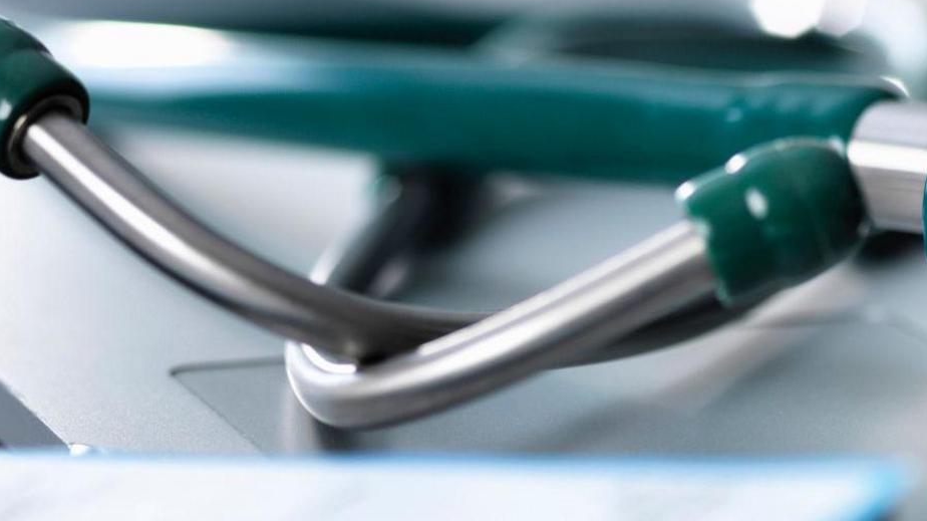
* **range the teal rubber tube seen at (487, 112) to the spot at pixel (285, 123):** 34 mm
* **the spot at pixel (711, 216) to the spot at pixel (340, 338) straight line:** 44 mm
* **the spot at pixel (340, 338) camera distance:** 341 mm
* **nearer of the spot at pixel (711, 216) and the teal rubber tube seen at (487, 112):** The spot at pixel (711, 216)
